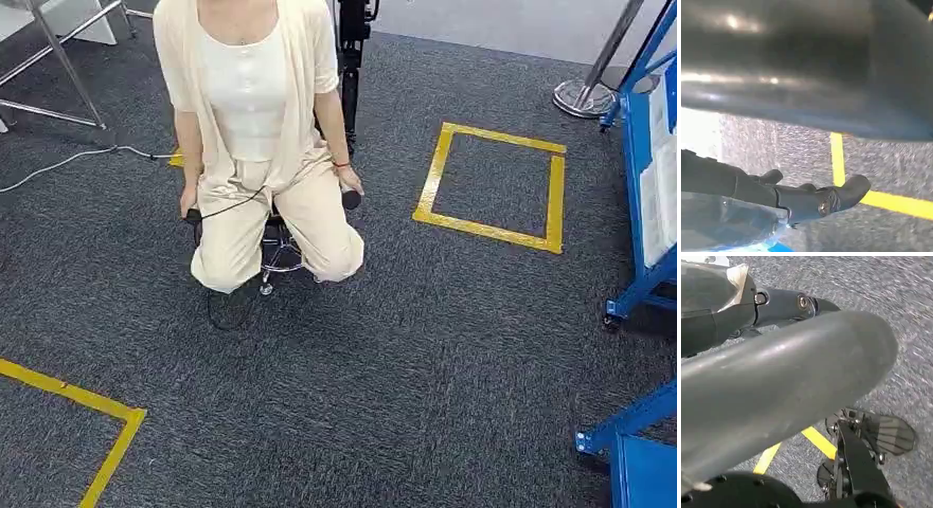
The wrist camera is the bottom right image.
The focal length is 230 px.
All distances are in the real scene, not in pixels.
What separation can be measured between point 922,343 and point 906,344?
2.9cm

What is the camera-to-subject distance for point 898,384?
487 mm

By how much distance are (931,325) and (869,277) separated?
0.16m

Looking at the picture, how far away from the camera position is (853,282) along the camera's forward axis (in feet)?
1.63

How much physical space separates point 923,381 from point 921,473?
0.650 ft

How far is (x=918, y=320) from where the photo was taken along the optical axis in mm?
450

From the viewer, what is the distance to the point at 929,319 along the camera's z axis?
0.44 meters

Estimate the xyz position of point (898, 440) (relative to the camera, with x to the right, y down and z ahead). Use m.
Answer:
(0.195, 0.126, 0.494)

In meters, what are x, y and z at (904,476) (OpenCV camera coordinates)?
(0.217, 0.212, 0.511)

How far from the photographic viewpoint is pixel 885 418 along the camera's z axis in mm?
504

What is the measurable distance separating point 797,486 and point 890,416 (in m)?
0.36

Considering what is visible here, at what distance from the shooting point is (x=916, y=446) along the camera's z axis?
486mm

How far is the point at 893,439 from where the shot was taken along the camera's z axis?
0.50 m

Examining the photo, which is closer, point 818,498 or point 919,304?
point 919,304

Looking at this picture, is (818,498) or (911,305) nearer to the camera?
(911,305)

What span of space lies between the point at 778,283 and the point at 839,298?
7.21 inches

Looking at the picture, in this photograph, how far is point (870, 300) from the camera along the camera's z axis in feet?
1.60

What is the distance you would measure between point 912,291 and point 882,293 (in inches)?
2.20

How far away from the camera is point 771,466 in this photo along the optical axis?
2.338 ft

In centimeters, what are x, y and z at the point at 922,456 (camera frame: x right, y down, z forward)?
(24.3, 15.7, 48.4)
